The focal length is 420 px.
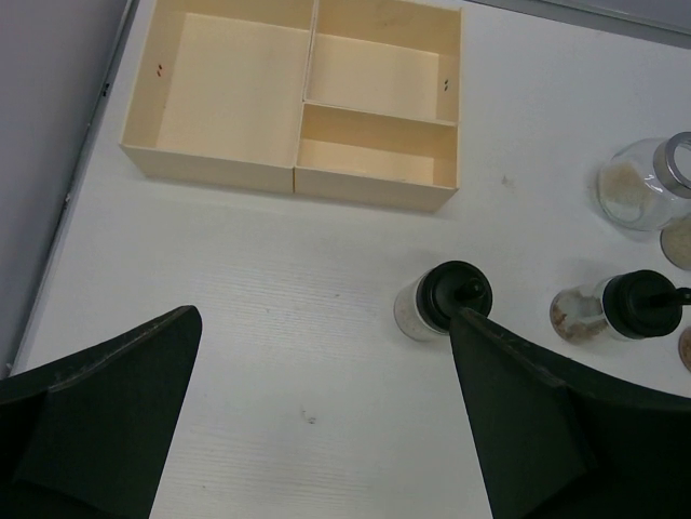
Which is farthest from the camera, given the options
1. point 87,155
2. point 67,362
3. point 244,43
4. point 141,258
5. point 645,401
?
point 244,43

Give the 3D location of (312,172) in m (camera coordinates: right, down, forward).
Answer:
(-0.028, -0.092, 0.416)

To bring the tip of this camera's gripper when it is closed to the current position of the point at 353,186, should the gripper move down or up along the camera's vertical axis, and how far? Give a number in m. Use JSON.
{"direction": "up", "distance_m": 0.100}

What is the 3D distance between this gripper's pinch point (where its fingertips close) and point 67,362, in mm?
79

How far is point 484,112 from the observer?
1.737ft

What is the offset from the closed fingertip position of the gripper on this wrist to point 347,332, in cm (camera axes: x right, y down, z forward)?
(1.2, 5.3, 29.7)

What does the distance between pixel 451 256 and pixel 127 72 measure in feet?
1.447

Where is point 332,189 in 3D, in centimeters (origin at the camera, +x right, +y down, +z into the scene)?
(-1.0, -8.2, 45.5)

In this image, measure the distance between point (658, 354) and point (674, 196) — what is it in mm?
180

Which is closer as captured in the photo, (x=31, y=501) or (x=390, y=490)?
(x=31, y=501)

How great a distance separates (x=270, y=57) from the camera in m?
0.511

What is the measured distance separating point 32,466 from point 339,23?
551 millimetres

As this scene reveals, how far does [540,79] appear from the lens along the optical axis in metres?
0.551

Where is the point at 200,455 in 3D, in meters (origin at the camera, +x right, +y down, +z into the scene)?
(-0.136, 0.183, 0.405)

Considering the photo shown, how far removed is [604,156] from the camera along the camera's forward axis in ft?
1.747

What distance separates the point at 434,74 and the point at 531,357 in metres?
0.514

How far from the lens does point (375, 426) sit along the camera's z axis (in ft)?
1.403

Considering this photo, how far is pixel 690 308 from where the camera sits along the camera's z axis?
1.618 ft

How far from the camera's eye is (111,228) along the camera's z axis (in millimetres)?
448

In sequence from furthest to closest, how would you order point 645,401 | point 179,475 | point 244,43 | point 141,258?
point 244,43 → point 141,258 → point 179,475 → point 645,401

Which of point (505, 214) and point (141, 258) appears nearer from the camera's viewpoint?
point (141, 258)

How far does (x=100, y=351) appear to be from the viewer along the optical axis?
0.329 feet

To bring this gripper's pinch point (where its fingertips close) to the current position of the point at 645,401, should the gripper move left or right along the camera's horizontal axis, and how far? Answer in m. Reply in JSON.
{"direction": "right", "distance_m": 0.052}

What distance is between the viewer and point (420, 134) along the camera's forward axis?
1.510 feet

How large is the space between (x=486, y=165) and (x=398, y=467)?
1.169 feet

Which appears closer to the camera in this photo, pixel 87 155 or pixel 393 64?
pixel 87 155

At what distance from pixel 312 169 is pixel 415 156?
151 millimetres
